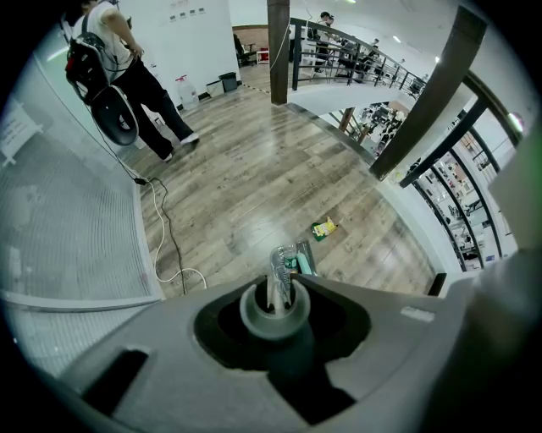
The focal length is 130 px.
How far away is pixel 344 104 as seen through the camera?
1861 millimetres

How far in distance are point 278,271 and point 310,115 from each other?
1607mm

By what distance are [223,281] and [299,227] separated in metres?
0.566

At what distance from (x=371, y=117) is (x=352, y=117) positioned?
4177 millimetres

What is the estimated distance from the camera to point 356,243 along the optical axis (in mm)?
729

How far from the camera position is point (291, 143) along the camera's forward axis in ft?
3.413

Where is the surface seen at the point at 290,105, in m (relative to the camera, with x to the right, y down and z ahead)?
(0.201, -1.387, 1.318)

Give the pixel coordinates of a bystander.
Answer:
(118,76)

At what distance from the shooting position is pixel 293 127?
44.51 inches

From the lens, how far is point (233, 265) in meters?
0.705

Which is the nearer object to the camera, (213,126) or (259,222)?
(259,222)

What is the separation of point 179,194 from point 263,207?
2.364 feet

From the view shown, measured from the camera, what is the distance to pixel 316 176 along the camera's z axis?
2.985 ft

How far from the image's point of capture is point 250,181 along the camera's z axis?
90.5 cm

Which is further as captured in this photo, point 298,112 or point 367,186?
point 298,112

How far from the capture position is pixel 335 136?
108.0cm

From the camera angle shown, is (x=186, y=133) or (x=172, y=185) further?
(x=186, y=133)

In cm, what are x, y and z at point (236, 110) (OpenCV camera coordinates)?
(-47.0, -131.4, 130.8)
